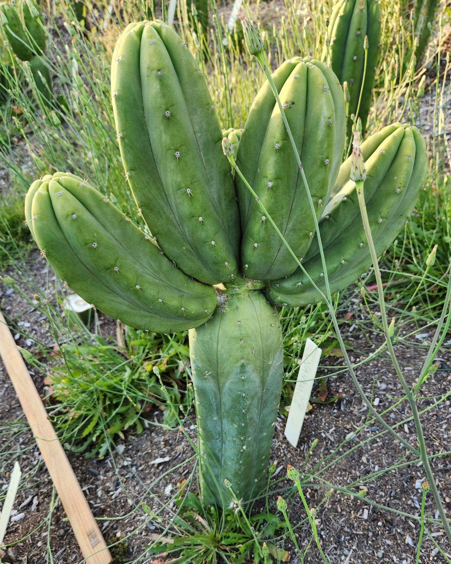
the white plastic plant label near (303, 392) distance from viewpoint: 30.1 in
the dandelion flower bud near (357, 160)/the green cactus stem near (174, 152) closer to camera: the dandelion flower bud
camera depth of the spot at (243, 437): 26.5 in
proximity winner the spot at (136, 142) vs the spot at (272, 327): the spot at (136, 142)
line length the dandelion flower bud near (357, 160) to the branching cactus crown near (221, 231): 8.0 in
